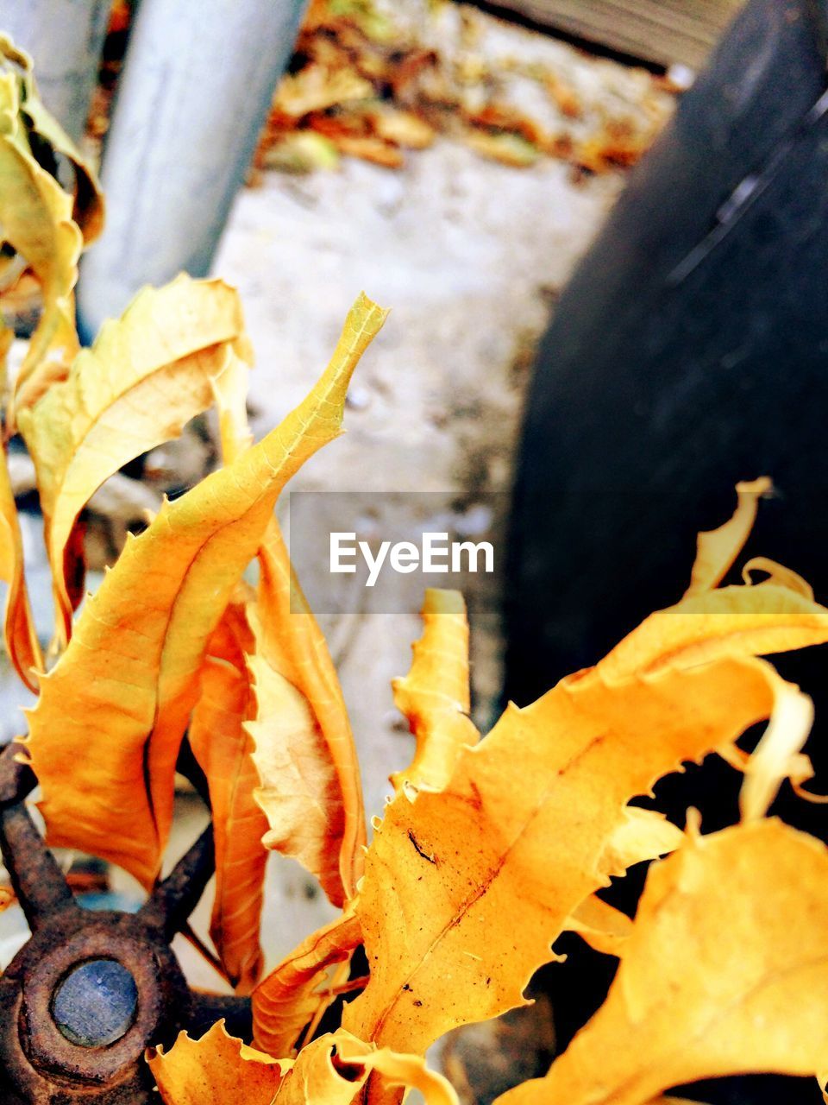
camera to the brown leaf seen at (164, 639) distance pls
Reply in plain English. The scene depth at the brown leaf seen at (164, 639) is 18.4 centimeters.
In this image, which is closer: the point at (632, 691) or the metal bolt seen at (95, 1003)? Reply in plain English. Checking the point at (632, 691) against the metal bolt seen at (95, 1003), the one with less depth is the point at (632, 691).
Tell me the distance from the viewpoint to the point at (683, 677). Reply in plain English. The range from the camera to the point at (683, 677) is 13.9 centimeters.
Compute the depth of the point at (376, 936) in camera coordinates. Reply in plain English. The distance between the camera and the point at (376, 936) comes out to 16.8 centimeters.
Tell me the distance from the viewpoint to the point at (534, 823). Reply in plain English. From the viewpoint of this photo, the point at (534, 823) is 15.2 centimeters away.
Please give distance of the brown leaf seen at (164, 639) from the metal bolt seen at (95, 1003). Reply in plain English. Straight-line distance, the brown leaf seen at (164, 639) to the metal bolt seen at (95, 1003): 5.4 centimeters.
